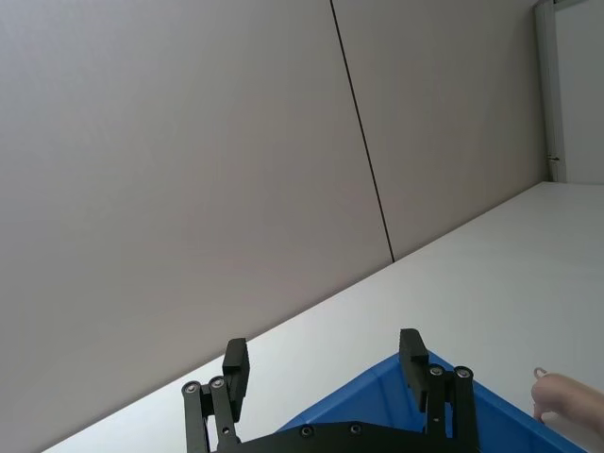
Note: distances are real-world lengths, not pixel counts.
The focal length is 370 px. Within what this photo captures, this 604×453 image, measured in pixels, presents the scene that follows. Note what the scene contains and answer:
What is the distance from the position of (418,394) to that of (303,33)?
50.7 centimetres

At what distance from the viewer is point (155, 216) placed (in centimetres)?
47.6

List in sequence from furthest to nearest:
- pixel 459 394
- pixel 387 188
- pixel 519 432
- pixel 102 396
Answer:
pixel 387 188 → pixel 102 396 → pixel 519 432 → pixel 459 394

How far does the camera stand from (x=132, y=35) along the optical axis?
17.13 inches

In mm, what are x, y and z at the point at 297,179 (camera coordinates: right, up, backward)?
(-9, 61, -558)

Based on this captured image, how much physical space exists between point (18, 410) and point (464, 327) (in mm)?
541

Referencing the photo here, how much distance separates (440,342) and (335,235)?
0.23m

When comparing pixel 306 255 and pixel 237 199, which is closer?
pixel 237 199

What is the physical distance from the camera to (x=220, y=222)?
51.6 cm

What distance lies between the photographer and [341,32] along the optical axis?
552 millimetres

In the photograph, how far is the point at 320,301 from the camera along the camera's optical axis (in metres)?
0.61

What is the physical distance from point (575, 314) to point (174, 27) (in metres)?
0.58

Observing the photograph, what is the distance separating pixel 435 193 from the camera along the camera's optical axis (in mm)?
681

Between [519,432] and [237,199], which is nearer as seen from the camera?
[519,432]

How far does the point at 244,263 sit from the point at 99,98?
27.8cm

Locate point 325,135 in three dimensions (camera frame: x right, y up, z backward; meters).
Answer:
(0.033, 0.130, -0.567)

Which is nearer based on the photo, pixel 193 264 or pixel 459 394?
pixel 459 394

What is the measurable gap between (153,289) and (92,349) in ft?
0.33

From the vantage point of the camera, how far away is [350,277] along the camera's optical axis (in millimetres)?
629

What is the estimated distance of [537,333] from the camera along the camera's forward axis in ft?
1.34

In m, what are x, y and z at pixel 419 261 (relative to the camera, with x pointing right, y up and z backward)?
(0.197, -0.070, -0.631)

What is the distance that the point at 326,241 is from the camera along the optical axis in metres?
0.60

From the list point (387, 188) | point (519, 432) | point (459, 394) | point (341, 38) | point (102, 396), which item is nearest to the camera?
point (459, 394)
